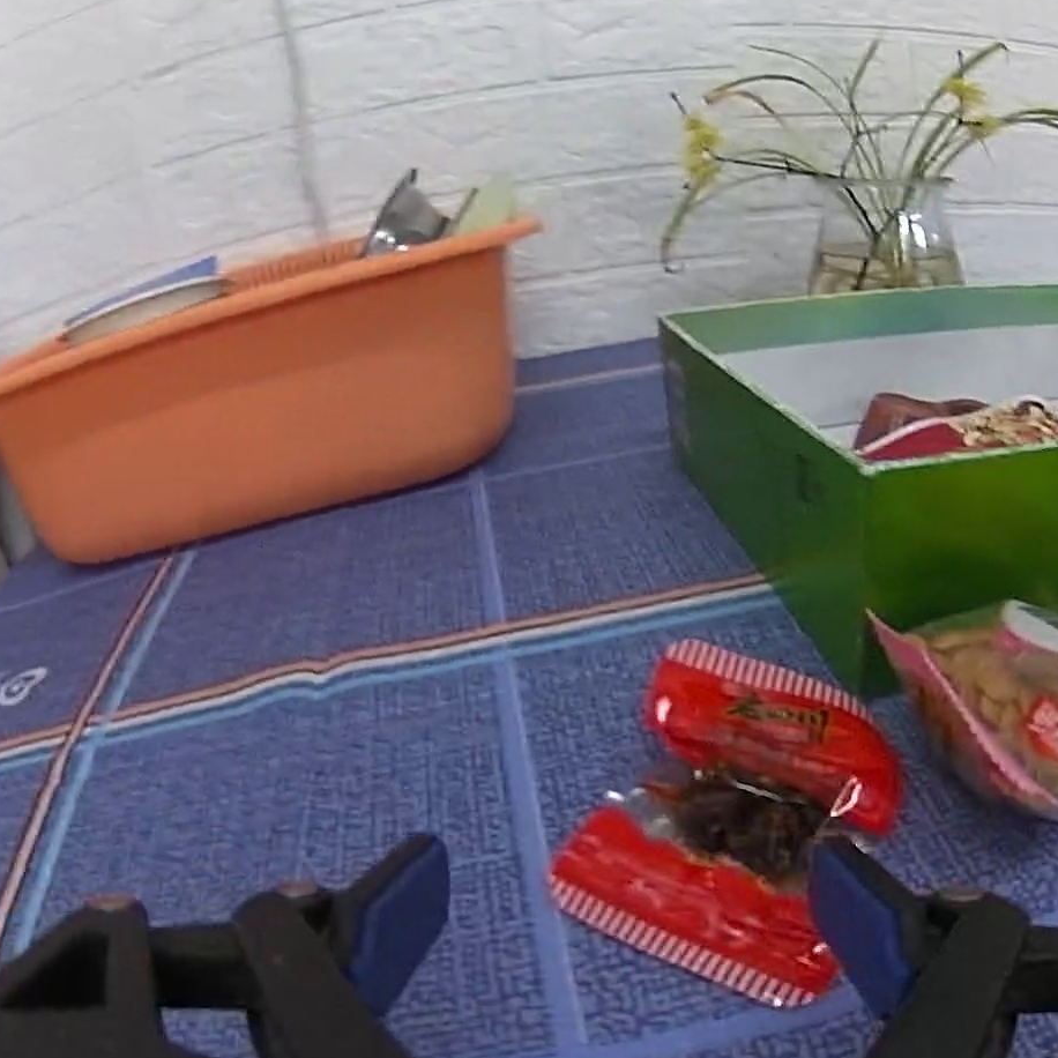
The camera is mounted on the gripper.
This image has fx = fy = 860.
(1) In the image, should the plant seen at x=709, y=158 move up or down to reach the red snack packet seen at x=716, y=705?
Solution: Down.
(2) When the red snack packet seen at x=716, y=705 is the comparison point, does the plant seen at x=709, y=158 sit farther from the camera or closer to it?
Solution: Farther.
(3) To be horizontally centred in the wrist-camera photo, does the red snack packet seen at x=716, y=705 need to move right or left?
Solution: Left.
(4) To place the plant seen at x=709, y=158 at the horizontal centre of the image, should we move it left or right?
Solution: Left.
